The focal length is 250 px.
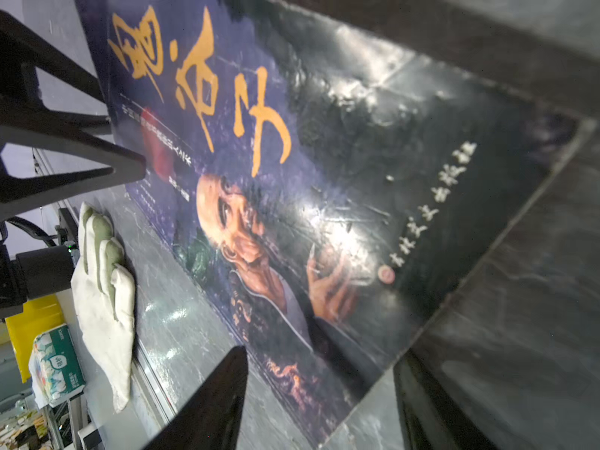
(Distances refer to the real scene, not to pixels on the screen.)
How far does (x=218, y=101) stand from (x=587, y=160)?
11.2 cm

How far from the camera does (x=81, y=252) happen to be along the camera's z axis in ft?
1.112

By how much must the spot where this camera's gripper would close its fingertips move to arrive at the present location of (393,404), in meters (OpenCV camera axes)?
(0.032, 0.020, 0.006)

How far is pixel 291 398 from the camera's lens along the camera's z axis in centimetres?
13.2

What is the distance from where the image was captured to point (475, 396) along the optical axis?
0.264 feet

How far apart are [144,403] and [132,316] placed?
127 mm

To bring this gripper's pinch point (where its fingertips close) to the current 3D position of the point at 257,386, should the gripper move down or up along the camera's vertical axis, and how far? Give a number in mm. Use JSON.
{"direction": "down", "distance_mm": 48}

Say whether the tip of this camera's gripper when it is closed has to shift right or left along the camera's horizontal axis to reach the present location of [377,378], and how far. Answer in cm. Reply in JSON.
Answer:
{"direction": "right", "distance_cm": 2.3}

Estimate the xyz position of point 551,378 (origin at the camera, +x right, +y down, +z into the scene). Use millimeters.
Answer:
(71, 40, 66)

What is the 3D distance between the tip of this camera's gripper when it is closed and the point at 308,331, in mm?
16

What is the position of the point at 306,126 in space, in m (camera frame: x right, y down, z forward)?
(0.002, -0.028, 0.076)

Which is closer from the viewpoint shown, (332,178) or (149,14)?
(332,178)

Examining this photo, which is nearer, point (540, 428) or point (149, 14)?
point (540, 428)

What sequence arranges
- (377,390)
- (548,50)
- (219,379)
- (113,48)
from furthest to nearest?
1. (113,48)
2. (377,390)
3. (219,379)
4. (548,50)

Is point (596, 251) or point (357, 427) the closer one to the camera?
point (596, 251)

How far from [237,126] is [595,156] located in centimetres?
10.4

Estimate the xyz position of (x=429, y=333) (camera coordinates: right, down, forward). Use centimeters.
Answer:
(4.6, 3.6, 8.6)

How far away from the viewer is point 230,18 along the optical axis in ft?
0.264

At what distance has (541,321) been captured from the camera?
0.065 m

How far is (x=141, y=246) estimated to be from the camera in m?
0.254

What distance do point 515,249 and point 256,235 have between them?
0.091 m

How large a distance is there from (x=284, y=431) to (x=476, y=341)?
130mm

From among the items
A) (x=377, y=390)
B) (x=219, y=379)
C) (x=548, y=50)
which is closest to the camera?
(x=548, y=50)

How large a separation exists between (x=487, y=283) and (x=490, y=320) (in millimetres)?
11

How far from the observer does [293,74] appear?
73mm

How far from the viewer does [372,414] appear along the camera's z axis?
110 mm

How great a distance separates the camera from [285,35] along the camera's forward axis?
2.80 inches
